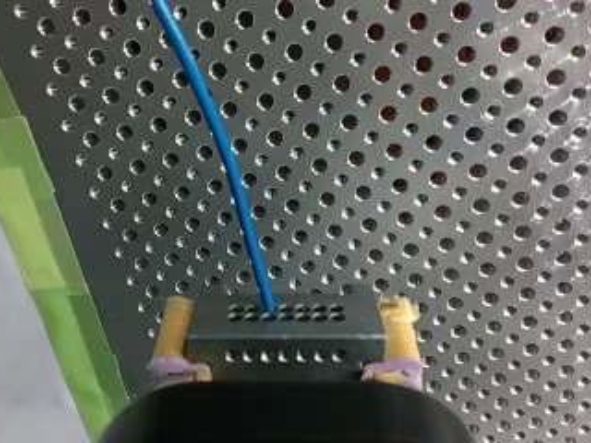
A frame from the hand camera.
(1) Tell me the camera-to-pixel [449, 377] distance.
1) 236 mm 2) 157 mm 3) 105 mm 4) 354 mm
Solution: 4
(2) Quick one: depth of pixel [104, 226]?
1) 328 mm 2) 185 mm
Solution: 1
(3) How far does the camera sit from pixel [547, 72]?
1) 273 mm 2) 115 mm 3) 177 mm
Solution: 1
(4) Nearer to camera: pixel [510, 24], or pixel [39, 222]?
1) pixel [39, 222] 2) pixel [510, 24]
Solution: 2
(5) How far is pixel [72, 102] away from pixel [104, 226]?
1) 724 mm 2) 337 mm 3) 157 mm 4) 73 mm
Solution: 4
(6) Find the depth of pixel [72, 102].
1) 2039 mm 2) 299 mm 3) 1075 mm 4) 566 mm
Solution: 2
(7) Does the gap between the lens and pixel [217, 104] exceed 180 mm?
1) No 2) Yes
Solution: 2
